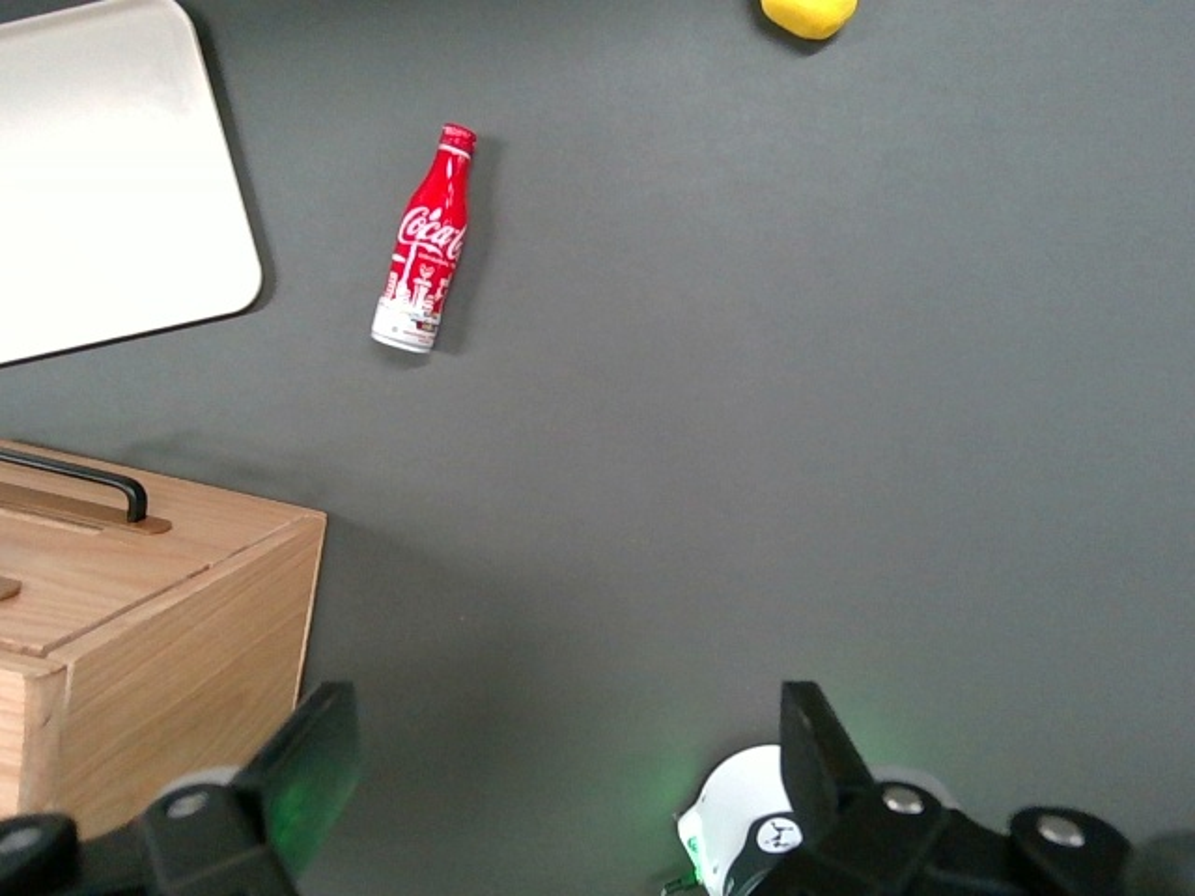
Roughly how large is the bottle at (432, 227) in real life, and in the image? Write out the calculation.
Real size ≈ 18.9 cm
Edge pixels: (400, 348), (460, 126)
Apparent size = √((460 - 400)² + (348 - 126)²) = 230 px
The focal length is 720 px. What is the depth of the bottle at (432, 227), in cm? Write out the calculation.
Depth = focal length · real size / apparent size = 720 · 18.9 / 230 = 59.2 cm
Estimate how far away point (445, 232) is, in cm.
59.5
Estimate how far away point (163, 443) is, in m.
0.670
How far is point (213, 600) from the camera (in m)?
0.497
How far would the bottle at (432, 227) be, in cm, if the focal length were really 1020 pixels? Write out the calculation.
Depth = focal length · real size / apparent size = 1020 · 18.9 / 230 = 83.8 cm
